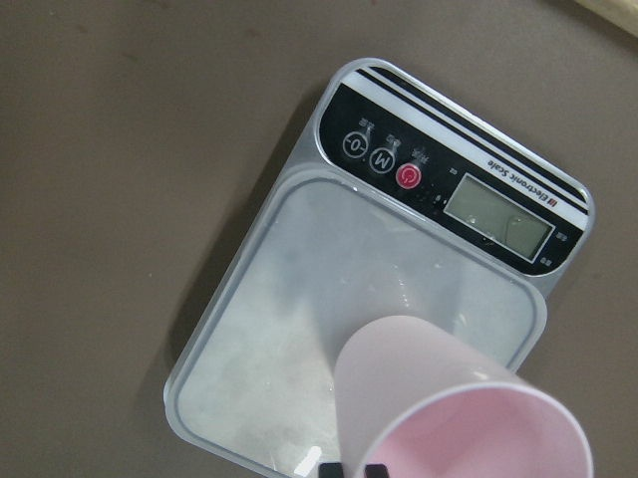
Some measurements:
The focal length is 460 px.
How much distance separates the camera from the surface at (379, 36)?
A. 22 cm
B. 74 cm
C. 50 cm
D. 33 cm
A.
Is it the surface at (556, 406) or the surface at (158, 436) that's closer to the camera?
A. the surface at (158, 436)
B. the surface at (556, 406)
B.
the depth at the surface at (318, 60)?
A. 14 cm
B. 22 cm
B.
